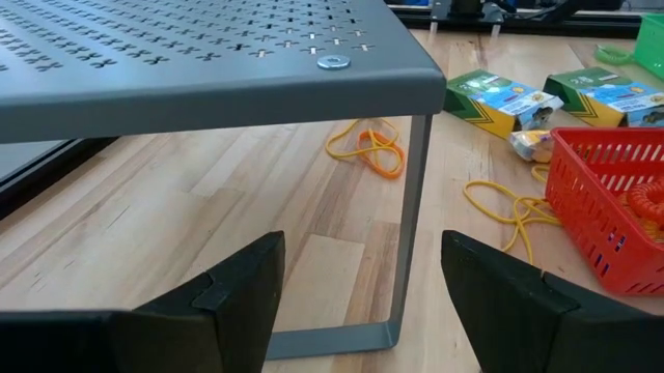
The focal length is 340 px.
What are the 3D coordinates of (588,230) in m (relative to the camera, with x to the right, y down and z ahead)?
(0.159, 0.026, 0.207)

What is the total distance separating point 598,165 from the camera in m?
0.249

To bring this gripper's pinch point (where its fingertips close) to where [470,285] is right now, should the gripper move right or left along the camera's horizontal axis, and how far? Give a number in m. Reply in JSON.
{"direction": "right", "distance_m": 0.025}

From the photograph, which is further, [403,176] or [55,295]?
[403,176]

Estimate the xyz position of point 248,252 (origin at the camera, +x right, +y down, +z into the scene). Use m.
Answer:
(-0.023, 0.016, 0.088)

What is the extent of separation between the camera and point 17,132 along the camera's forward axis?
89 mm

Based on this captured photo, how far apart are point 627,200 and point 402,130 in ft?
0.648

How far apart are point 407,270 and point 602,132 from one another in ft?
0.648

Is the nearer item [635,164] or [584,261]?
[584,261]

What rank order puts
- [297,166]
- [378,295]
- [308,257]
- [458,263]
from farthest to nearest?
[297,166]
[308,257]
[378,295]
[458,263]

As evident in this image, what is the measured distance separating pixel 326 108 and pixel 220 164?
0.259 m

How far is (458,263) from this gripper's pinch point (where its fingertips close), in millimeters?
29

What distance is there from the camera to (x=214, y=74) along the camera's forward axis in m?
0.092

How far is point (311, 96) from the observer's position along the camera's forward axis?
0.089m

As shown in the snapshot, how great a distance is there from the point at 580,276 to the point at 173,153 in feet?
1.184

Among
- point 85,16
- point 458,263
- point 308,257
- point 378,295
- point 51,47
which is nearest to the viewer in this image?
point 458,263

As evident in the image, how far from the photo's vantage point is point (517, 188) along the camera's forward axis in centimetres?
28.2

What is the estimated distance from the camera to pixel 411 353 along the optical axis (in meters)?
0.182

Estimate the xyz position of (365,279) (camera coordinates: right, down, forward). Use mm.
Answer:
(20, 59, 220)

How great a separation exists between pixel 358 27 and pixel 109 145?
0.349m

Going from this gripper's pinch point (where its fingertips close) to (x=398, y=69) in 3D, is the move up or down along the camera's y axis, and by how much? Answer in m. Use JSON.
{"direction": "up", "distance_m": 0.051}

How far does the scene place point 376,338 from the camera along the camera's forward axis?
0.616 ft

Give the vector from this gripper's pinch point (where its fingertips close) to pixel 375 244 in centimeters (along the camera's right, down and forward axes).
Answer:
(1.9, 2.0, 13.3)

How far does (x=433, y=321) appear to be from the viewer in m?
0.196

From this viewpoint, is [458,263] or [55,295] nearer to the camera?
[458,263]

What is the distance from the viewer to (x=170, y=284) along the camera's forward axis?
0.732ft

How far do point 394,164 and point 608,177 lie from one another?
0.166 m
